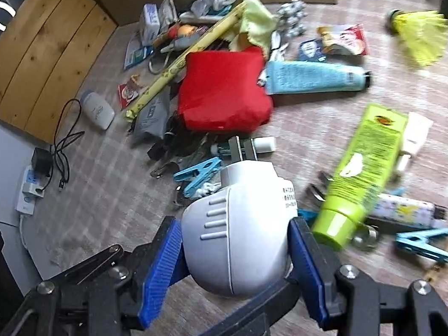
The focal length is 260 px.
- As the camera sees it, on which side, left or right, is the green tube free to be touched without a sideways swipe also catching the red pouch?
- right
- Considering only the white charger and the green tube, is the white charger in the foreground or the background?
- the foreground
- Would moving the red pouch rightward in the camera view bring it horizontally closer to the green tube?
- yes
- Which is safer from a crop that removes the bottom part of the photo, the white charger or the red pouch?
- the red pouch
